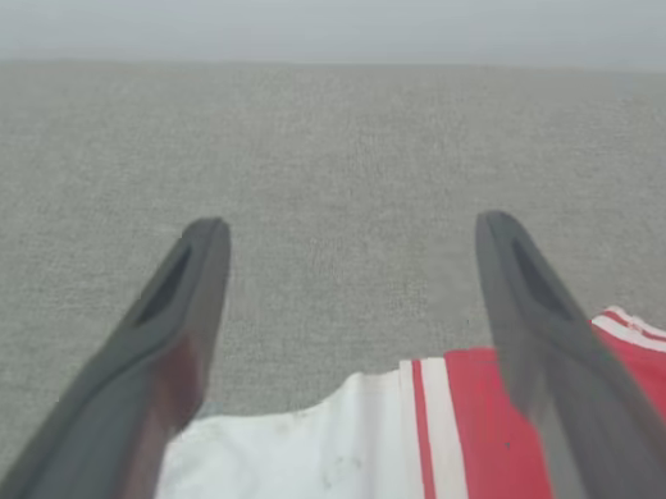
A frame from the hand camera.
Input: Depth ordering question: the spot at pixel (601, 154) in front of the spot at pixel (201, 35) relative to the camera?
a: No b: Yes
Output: b: Yes
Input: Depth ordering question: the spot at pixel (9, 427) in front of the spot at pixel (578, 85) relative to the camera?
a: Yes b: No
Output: a: Yes
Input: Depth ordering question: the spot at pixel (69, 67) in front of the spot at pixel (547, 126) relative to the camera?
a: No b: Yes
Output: a: No
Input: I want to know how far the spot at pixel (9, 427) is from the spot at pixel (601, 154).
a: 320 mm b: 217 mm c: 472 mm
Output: a: 320 mm
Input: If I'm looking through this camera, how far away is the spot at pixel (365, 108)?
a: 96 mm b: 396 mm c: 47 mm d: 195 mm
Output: b: 396 mm
